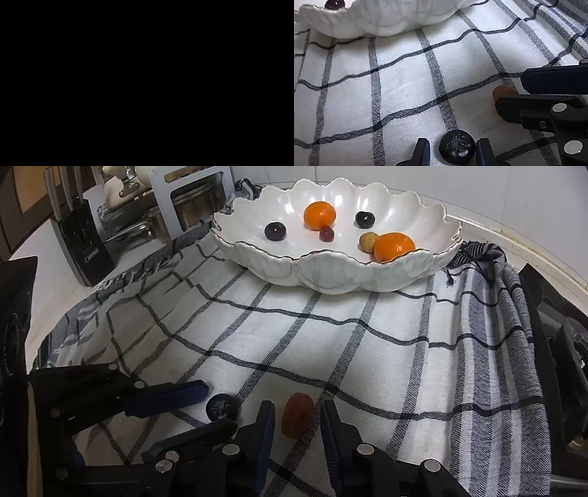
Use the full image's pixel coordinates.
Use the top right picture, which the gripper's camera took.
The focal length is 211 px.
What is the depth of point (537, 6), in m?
0.219
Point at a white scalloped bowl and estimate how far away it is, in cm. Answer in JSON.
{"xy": [400, 18], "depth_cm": 16.1}
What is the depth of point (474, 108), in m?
0.150
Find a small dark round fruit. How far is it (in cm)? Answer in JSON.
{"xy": [457, 151], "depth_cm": 11.9}
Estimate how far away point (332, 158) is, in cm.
12.5
